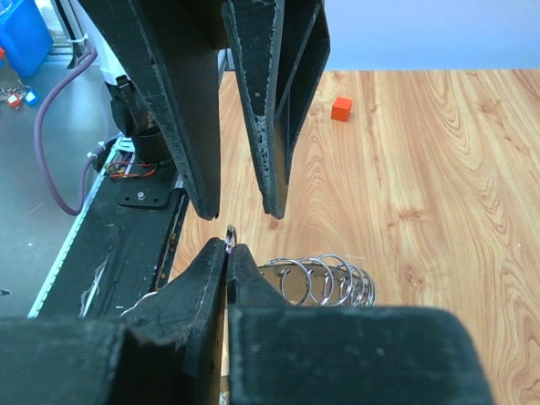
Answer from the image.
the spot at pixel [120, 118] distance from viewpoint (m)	0.46
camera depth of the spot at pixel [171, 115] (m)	0.13
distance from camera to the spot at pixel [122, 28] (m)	0.12
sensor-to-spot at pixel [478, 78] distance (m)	0.67
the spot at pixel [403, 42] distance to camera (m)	0.73
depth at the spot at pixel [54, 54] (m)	0.78
